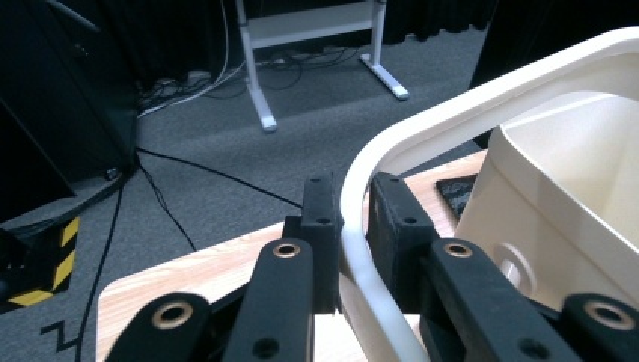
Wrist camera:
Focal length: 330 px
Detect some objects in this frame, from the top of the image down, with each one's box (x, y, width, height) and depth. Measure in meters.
- white metal stand: [235, 0, 175, 133]; 1.660 m
- black curtain: [98, 0, 399, 89]; 1.777 m
- black curtain: [470, 0, 169, 87]; 1.227 m
- black cable: [139, 80, 36, 27]; 1.828 m
- black cable: [9, 169, 125, 69]; 1.211 m

